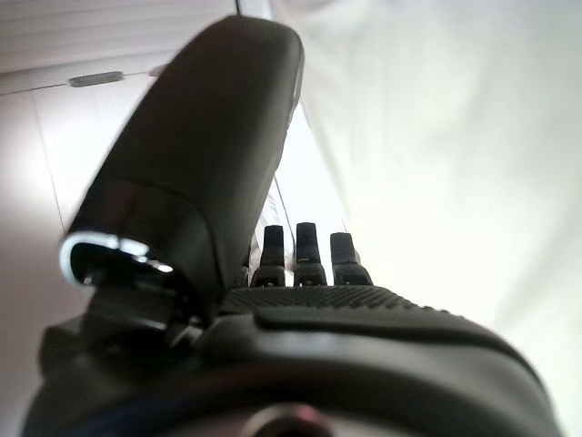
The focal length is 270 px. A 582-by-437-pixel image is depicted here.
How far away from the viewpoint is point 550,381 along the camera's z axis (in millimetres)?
300
